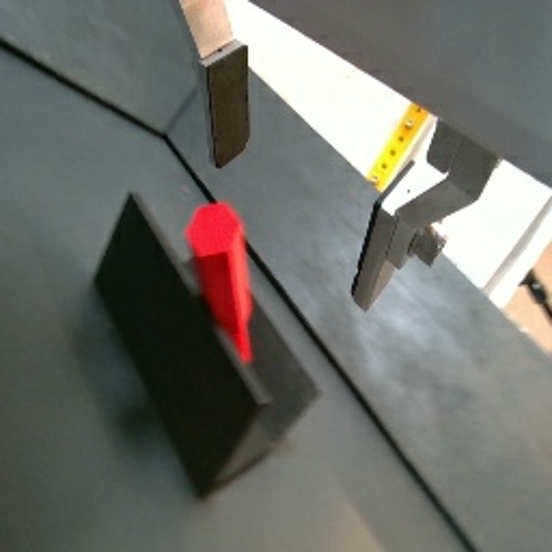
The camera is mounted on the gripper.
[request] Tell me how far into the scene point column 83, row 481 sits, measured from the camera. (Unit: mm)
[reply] about 125 millimeters
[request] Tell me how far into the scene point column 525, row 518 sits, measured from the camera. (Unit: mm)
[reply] about 301 millimeters
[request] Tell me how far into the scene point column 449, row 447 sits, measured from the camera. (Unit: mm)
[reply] about 327 millimeters
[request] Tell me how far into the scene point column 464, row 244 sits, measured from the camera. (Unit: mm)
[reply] about 491 millimeters
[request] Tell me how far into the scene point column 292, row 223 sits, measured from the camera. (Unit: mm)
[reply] about 449 millimeters
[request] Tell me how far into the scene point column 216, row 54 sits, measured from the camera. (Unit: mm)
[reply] about 136 millimeters
